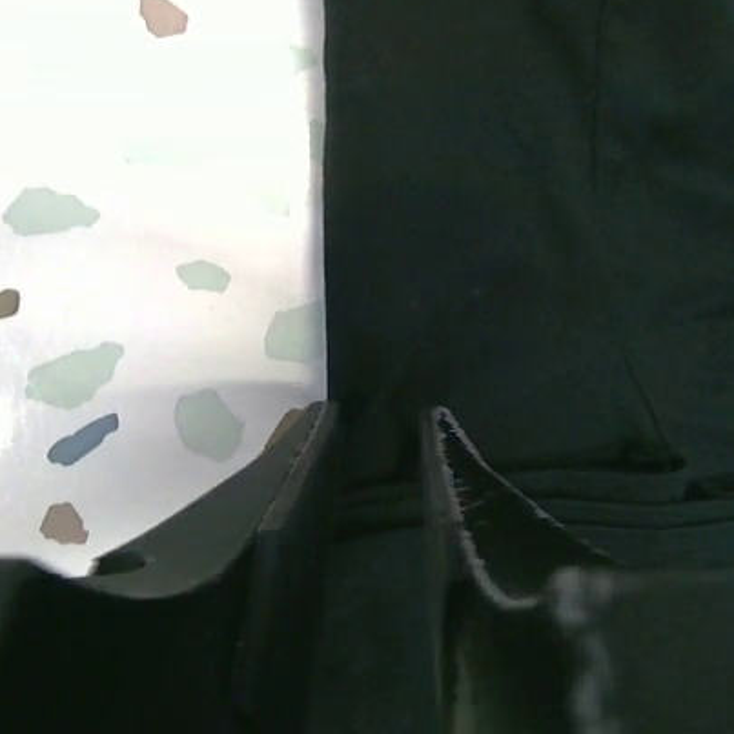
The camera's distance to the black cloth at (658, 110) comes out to one hundred eighty-eight millimetres.
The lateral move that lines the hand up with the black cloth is seventy-three millimetres to the right.
